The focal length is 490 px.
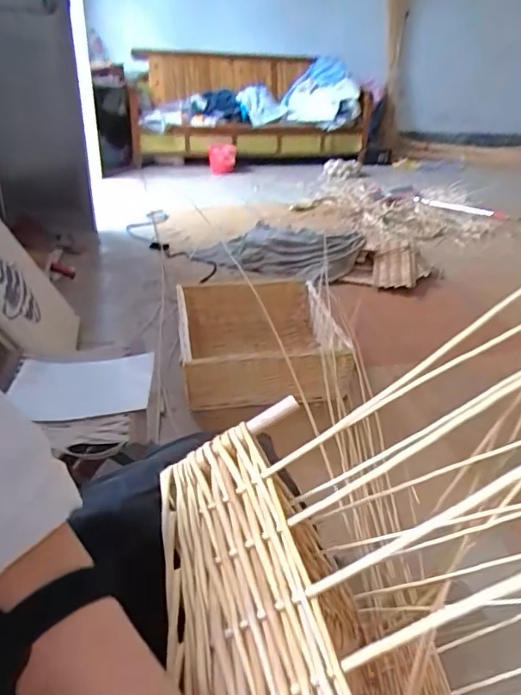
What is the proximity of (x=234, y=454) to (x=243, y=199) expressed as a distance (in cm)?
240.2

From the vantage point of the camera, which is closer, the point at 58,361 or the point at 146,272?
the point at 58,361

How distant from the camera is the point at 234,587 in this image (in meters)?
0.357

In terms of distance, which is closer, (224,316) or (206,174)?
(224,316)

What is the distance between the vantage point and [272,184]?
268.5 centimetres

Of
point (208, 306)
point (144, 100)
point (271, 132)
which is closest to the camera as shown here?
point (208, 306)

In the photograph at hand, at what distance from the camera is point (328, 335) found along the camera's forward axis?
136.8 centimetres

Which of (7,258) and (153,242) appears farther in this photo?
(153,242)

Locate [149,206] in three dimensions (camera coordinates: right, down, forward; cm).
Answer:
(-62.0, -78.7, 273.6)

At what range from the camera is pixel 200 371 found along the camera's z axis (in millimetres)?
1182

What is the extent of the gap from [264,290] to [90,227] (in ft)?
2.783

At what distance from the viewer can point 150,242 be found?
6.462 feet

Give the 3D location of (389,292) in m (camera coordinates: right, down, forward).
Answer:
(0.472, -0.204, 1.804)

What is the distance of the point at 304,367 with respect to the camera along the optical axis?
4.087 ft

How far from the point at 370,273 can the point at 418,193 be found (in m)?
0.898

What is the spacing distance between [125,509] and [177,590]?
10.9 cm

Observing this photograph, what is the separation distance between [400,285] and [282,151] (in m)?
1.363

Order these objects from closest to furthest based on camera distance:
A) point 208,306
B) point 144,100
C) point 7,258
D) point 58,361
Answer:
point 58,361 < point 7,258 < point 208,306 < point 144,100

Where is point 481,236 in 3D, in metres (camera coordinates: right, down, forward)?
(0.997, -0.499, 2.222)

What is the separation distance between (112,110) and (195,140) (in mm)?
411

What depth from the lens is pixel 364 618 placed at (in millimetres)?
661

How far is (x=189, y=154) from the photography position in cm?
261.9

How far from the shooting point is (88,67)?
2113mm
